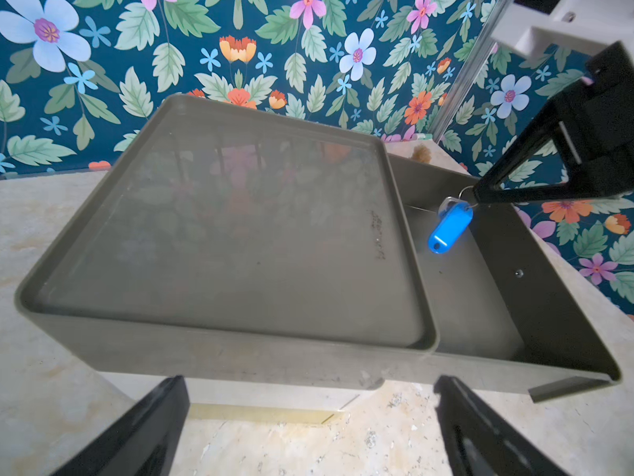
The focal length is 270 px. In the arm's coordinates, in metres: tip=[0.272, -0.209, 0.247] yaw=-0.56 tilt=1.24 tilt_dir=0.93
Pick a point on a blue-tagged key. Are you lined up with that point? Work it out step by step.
Blue-tagged key: at (456, 212)
Where the gripper would land if lowered vertically: (266, 465)
Gap right in the picture ≈ 0.137 m
Gap up in the picture ≈ 0.153 m
Picture right, in the arm's axes = (cos(yaw), sin(yaw)) = (cos(-0.56), sin(-0.56)) = (0.847, -0.531)
Picture up, in the arm's axes = (-sin(yaw), cos(yaw)) = (0.531, 0.847)
Move = gap right × picture right + gap up × picture up = 0.137 × (0.847, -0.531) + 0.153 × (0.531, 0.847) = (0.197, 0.057) m
New position = tip + move = (0.272, -0.209) + (0.197, 0.057) = (0.469, -0.152) m
Length of the move = √(0.197² + 0.057²) = 0.205 m
Lined up (within 0.02 m)? 0.205 ≥ 0.02, so no
